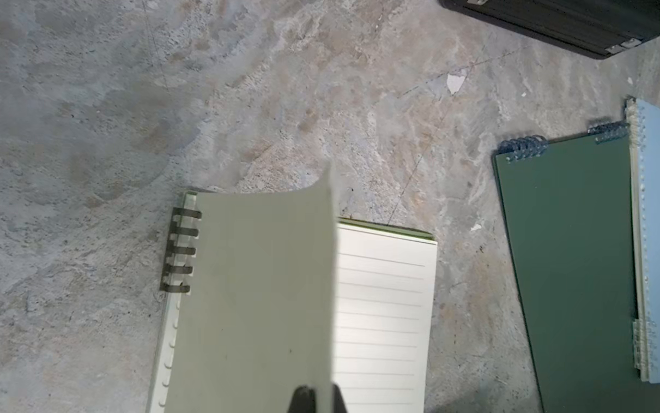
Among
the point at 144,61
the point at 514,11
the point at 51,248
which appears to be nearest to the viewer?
the point at 51,248

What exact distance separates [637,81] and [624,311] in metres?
0.23

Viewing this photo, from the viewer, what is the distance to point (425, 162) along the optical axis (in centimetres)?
28.8

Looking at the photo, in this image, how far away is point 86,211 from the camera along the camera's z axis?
0.633 feet

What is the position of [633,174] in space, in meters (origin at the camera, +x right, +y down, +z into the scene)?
(0.309, -0.032, 0.385)

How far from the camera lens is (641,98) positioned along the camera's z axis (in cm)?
41.1

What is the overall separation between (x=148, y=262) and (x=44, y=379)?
0.228ft

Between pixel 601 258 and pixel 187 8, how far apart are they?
0.41 metres

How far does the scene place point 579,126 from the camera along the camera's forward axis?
36.5 centimetres

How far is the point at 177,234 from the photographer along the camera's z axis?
0.20 metres

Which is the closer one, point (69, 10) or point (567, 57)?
point (69, 10)

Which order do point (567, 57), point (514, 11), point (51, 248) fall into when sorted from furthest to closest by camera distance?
point (567, 57) > point (514, 11) > point (51, 248)

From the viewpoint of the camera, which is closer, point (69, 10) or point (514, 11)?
point (69, 10)

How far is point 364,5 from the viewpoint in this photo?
27.2 centimetres

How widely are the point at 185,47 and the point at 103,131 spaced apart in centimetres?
6.7

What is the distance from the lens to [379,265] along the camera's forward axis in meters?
0.26

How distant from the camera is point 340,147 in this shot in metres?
0.26

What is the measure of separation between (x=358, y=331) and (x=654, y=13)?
35.0 centimetres

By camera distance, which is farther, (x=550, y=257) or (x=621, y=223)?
(x=621, y=223)

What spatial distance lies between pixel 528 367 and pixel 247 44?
1.071 ft

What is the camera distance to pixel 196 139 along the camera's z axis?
21.9cm

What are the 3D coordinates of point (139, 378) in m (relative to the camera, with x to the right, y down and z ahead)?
(-0.104, 0.087, 0.199)

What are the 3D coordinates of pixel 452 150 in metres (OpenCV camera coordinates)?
(0.098, -0.042, 0.299)
